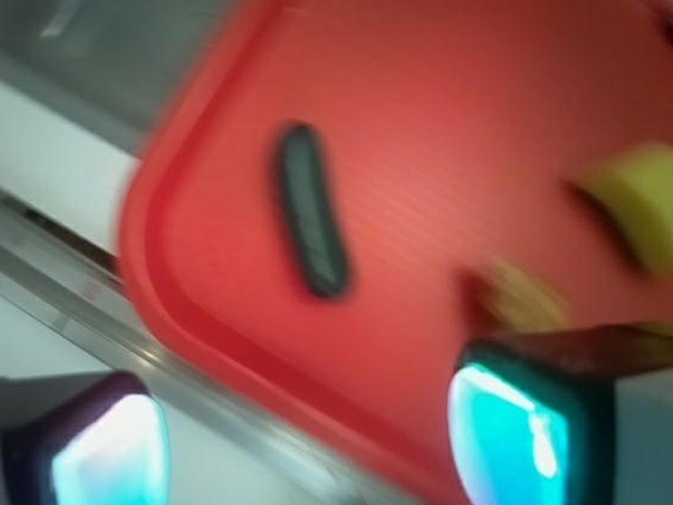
Estimate the camera's range to the point at <98, 170>.
A) 7.7cm
B) 16.9cm
B)

Guess how far the point at <105, 192> is from the lens.
A) 33.4cm
B) 4.3cm
C) 16.8cm
D) 8.5cm
C)

How much distance separates the camera from the point at <108, 312>?
A) 35.1cm
B) 16.2cm
B)

Is the point at <182, 393> nearer the camera than the point at <429, 23>, or is it the reverse?
A) the point at <182, 393>
B) the point at <429, 23>
A)

What's the distance from my viewpoint to the point at <169, 24>?
A) 17.8cm
B) 12.6cm
A)

From the camera, how far is the point at <325, 23>?
A) 18.5cm
B) 9.9cm
A)

